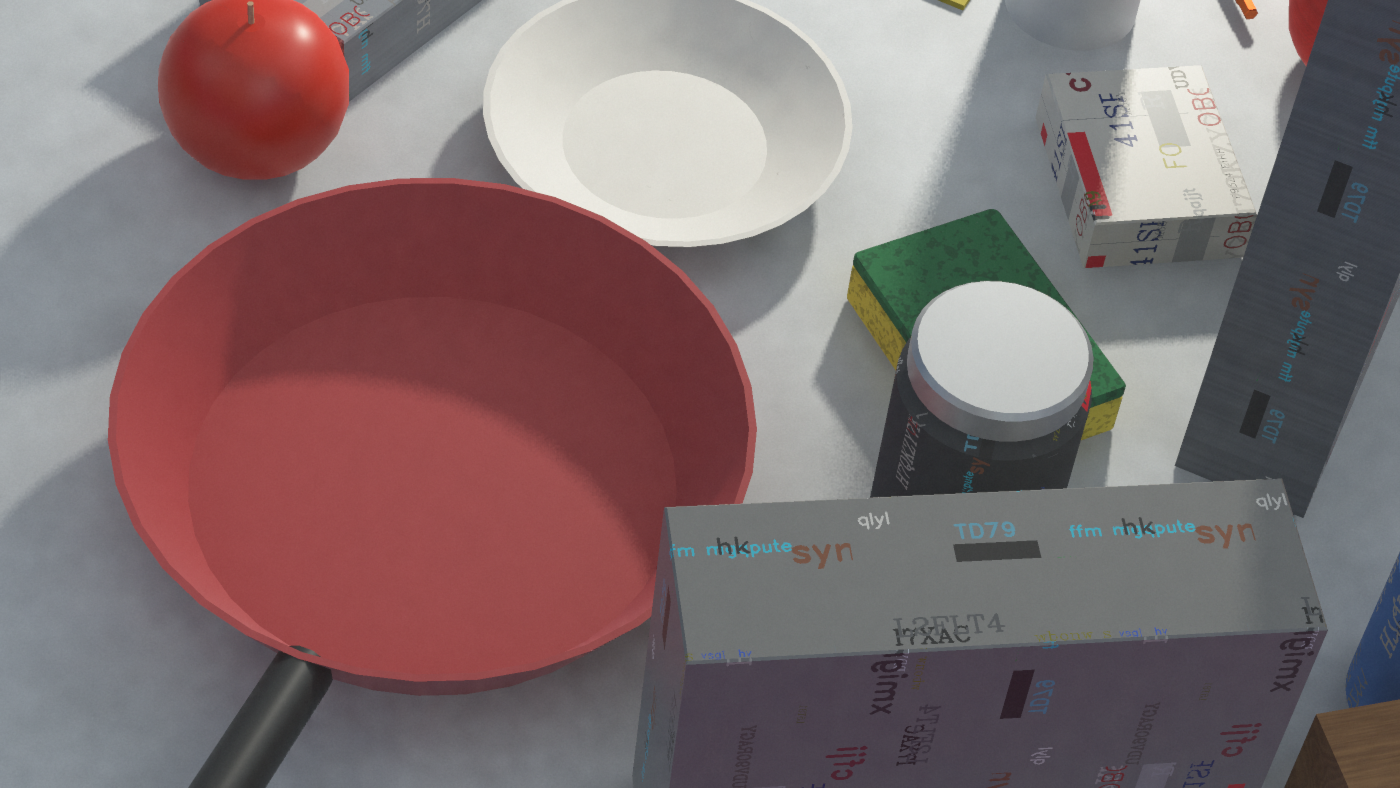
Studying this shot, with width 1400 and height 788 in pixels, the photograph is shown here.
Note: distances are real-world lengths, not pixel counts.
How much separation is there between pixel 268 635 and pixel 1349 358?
0.406 meters

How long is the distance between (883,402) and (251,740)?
0.312 metres

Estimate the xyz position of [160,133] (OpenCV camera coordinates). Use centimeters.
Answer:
(-22.6, -10.9, 125.4)

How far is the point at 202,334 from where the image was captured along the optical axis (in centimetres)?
115.5

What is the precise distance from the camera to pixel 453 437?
1.159 metres

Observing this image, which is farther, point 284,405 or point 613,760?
point 284,405

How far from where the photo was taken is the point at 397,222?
1.191m

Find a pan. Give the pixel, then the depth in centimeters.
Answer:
(421, 440), 115.7 centimeters

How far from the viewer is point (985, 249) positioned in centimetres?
121.2

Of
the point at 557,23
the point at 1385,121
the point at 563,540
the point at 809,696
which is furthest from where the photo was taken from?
the point at 557,23

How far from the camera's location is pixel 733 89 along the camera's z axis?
129.1 centimetres

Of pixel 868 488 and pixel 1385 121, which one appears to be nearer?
pixel 1385 121

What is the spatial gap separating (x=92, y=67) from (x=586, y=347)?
258 mm

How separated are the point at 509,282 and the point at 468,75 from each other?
0.132 m

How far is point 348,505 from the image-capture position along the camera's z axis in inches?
44.65

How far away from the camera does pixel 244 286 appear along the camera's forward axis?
116.8cm

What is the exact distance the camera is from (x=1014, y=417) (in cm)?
102.0

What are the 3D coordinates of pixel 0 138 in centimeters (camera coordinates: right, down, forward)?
(-29.1, -10.6, 124.5)

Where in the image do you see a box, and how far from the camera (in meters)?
(1144, 166), 1.249 meters
